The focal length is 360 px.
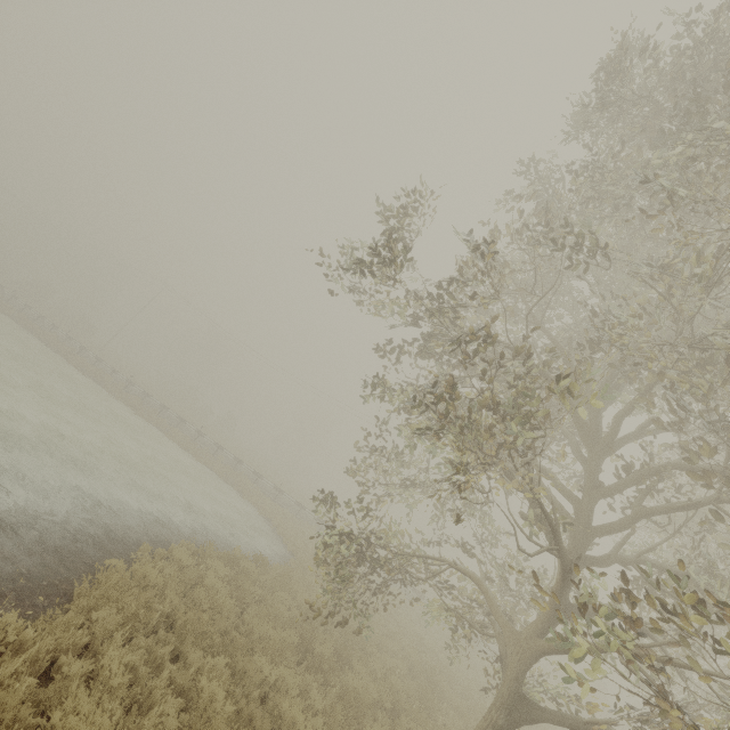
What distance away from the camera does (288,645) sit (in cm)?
830

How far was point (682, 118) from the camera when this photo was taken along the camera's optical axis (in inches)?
240

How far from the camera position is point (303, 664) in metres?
8.25

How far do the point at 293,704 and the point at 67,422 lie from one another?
15088 mm

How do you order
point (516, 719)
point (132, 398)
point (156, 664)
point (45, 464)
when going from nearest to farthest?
point (156, 664) < point (516, 719) < point (45, 464) < point (132, 398)

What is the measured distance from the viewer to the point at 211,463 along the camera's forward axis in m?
24.4

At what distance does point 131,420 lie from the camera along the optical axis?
80.8ft

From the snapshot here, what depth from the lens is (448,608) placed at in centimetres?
872

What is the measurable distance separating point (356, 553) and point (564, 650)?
4740 mm

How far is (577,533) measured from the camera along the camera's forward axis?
7.93m

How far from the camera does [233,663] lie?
6578mm

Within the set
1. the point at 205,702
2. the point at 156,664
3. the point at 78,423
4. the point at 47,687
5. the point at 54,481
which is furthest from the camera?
the point at 78,423

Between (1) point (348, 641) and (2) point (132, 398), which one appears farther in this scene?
(2) point (132, 398)

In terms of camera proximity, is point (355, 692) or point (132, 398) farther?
point (132, 398)

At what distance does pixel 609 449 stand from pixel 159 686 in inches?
373

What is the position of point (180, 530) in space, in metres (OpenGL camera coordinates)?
(-5.97, -5.38, -11.83)

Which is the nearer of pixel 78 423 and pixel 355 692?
pixel 355 692

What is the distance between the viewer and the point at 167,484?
16.0 meters

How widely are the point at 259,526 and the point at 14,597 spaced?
14423mm

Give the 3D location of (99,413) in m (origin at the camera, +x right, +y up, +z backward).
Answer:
(-15.17, -2.77, -20.88)

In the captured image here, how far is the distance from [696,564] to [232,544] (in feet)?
45.1

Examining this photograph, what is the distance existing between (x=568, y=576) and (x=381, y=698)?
5681 mm
